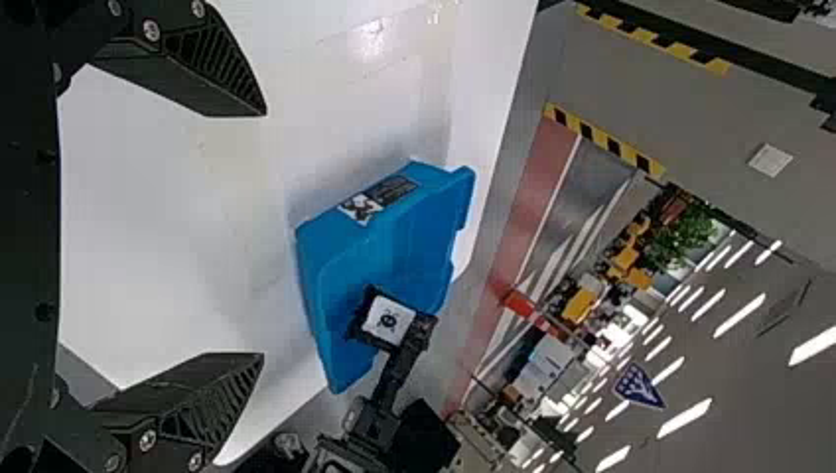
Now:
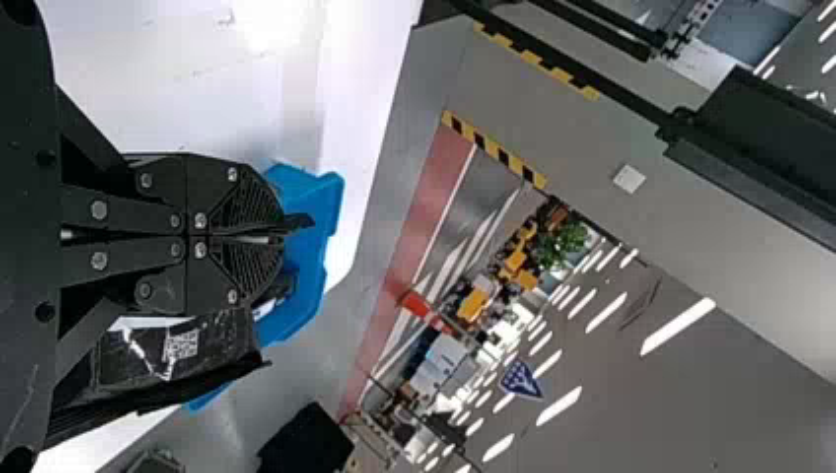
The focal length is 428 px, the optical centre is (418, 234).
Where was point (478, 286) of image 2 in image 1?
[584, 286]
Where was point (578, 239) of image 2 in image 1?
[701, 233]
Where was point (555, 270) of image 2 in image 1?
[672, 269]
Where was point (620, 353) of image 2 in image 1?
[760, 363]
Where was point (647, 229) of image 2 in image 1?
[794, 217]
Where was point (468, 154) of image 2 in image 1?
[572, 147]
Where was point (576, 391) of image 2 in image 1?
[705, 403]
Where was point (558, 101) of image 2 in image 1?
[679, 79]
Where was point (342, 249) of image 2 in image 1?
[466, 243]
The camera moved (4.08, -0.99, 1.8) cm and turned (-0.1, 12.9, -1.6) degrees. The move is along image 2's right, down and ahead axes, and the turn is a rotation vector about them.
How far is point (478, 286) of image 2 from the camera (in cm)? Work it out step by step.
Match in image 1: (584, 286)
Lens distortion: small
With the camera's turn undone = (584, 286) rotated by (0.1, -12.9, 1.6) degrees = (479, 285)
Shift in x = 479 - 478 = 1 px, too small to triangulate
Estimated depth ≈ 893.2 cm
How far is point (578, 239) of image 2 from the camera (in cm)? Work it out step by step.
Match in image 1: (701, 233)
Lens distortion: small
With the camera's turn undone = (701, 233) rotated by (0.1, -12.9, 1.6) degrees = (579, 238)
Shift in x = 579 - 578 = 1 px, too small to triangulate
Estimated depth ≈ 974.6 cm
